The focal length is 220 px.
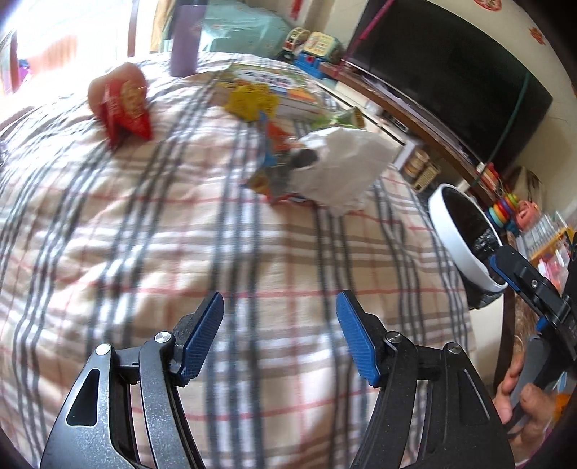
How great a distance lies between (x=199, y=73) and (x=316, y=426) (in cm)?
54.2

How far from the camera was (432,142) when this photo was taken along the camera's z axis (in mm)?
837

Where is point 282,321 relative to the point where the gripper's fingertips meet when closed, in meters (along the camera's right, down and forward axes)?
(0.003, 0.019, 0.004)

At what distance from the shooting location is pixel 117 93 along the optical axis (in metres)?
0.147

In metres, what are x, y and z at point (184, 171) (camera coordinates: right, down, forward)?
(-0.084, -0.060, 0.181)

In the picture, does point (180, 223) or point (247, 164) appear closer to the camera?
point (180, 223)

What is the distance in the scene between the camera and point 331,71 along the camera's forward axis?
1041mm

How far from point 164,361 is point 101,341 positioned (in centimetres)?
7.7

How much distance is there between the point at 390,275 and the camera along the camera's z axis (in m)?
0.178

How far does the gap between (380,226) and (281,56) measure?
5.835 feet

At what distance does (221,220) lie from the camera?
0.161 meters

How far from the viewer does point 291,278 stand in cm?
15.3

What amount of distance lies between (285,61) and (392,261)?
5.793 feet

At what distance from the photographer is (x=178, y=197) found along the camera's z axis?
16.4 cm

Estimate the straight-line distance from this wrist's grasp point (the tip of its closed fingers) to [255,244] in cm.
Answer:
4.3

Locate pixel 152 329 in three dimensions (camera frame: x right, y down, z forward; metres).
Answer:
(-0.074, 0.054, 0.108)

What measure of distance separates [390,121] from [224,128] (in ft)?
3.996

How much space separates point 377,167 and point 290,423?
18.5 centimetres

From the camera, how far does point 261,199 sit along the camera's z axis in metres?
0.182

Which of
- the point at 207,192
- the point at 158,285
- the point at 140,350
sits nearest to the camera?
the point at 140,350

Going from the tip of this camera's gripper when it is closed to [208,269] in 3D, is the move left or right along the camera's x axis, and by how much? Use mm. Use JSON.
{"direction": "left", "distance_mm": 44}

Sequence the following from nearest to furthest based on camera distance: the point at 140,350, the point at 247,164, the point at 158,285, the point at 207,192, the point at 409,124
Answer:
the point at 140,350
the point at 158,285
the point at 207,192
the point at 247,164
the point at 409,124

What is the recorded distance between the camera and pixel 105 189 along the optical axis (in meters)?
0.147

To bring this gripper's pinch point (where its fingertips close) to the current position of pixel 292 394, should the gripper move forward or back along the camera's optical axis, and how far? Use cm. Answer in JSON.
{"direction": "back", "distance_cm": 2.2}

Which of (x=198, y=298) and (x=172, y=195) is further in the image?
(x=172, y=195)

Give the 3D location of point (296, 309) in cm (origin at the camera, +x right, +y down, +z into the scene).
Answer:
(1.3, 4.7, 14.2)
